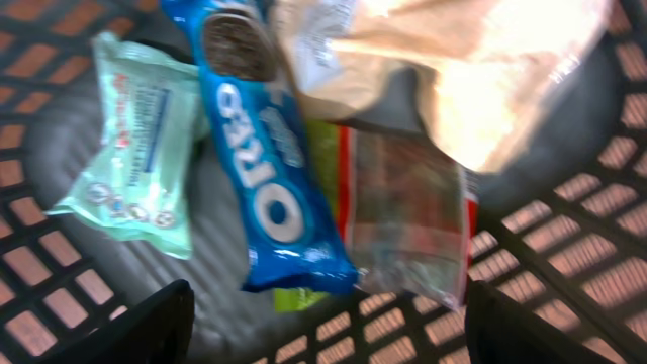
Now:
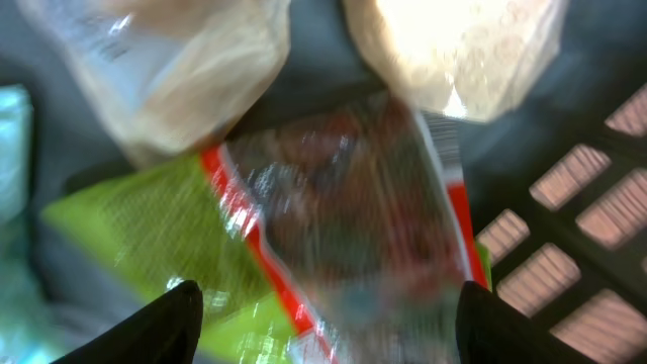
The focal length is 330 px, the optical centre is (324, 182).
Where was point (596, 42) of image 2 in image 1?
[558, 147]
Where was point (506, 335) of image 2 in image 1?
on the gripper
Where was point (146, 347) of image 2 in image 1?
on the gripper
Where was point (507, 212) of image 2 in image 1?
[486, 231]
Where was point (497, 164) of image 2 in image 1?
[487, 202]
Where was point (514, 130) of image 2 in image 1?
[501, 184]
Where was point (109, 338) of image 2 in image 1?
on the gripper
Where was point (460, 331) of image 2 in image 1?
on the gripper
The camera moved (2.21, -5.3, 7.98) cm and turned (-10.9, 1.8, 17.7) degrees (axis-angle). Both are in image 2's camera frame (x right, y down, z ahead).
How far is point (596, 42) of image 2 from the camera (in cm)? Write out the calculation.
Match in image 1: (558, 147)
Lens distortion: small
Corrected for the turn = (558, 147) rotated by (10.9, -1.8, -17.7) degrees = (524, 12)
Disparity in x = 524 - 596 = -72 px
Pixels from centre = 524 - 324 = 200 px
Depth = (focal length · move right - pixels from centre · move ahead) / disparity = (330 · 2.21 - 200 · 7.98) / (-72) = (729.3 - 1596) / (-72) = -866.7 / (-72) = 12.0 cm
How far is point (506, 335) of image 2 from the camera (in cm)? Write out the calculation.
Match in image 1: it moves with the camera, so can't triangulate
Estimated depth ≈ 6.5 cm
